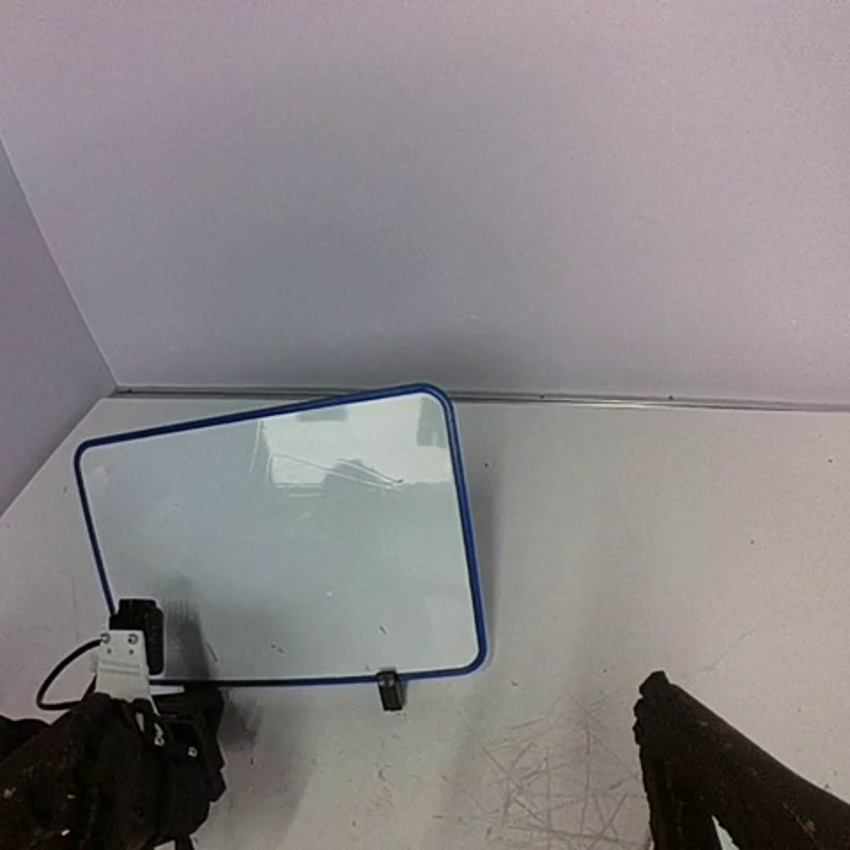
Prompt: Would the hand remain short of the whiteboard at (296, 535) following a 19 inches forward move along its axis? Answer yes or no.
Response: no

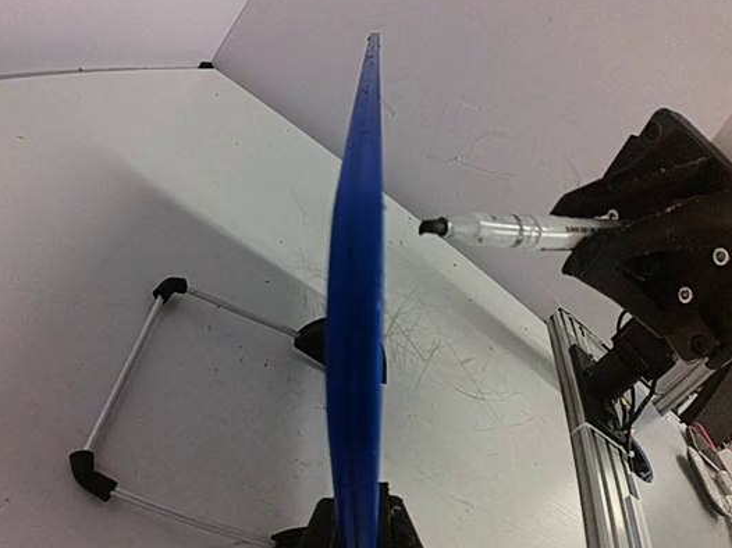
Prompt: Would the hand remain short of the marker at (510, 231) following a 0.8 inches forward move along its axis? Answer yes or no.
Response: yes

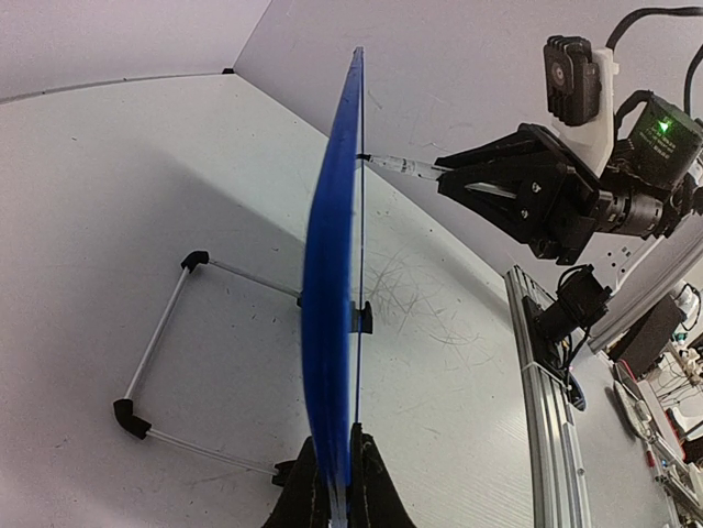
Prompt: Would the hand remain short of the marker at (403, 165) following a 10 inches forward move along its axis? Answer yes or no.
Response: no

